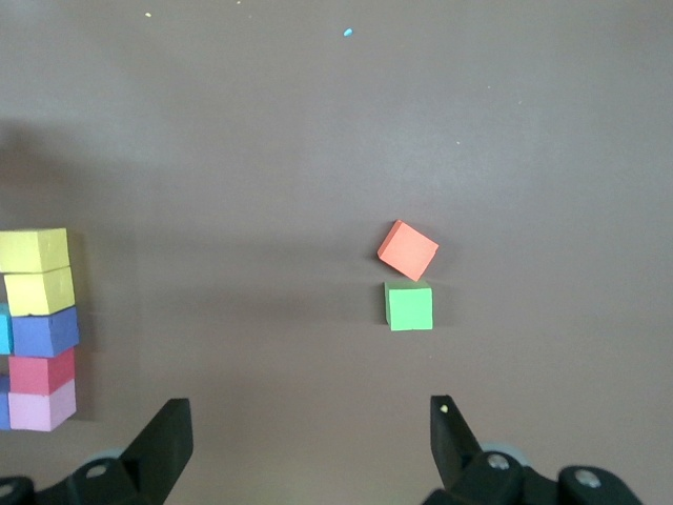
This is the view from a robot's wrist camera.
Your fingertips get to the orange block seen at (405, 249) if you move the hand 4.1 inches to the right, 0.8 inches up and 15.4 inches forward.
The green cube seen at (407, 297) lies to the gripper's right.
The approach-axis offset between the TCP and the green cube seen at (407, 297) is 15.5 inches.
